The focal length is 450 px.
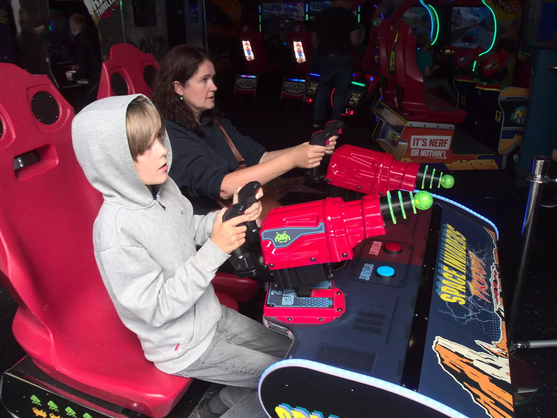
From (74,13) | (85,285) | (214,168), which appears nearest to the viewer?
(85,285)

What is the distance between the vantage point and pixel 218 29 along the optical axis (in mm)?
8266

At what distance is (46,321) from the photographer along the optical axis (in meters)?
1.22

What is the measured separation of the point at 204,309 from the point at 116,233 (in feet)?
1.12

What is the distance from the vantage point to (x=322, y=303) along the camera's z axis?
1.14 meters

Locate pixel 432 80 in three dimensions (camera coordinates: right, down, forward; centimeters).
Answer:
(192, -161, 557)

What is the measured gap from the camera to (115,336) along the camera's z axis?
135cm

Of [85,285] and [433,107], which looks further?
[433,107]

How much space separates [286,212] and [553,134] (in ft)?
10.3

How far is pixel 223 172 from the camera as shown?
163cm

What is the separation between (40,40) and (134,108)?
3580 mm

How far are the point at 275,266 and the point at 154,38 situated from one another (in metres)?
4.09

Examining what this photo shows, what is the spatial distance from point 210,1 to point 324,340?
808 centimetres

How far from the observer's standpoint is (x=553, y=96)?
3.32 meters

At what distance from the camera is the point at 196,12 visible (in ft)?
18.0

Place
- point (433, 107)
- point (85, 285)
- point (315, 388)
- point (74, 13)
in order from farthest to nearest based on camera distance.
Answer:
point (74, 13) → point (433, 107) → point (85, 285) → point (315, 388)

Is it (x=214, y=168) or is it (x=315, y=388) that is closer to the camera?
(x=315, y=388)

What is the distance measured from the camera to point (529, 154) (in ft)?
11.5

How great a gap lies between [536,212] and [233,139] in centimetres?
124

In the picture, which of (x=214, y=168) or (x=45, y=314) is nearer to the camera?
(x=45, y=314)

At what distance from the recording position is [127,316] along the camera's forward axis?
3.69 ft

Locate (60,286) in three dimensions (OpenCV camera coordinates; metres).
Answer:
(-0.63, 0.22, 1.28)

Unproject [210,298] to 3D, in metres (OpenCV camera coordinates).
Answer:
(-0.19, 0.25, 1.26)
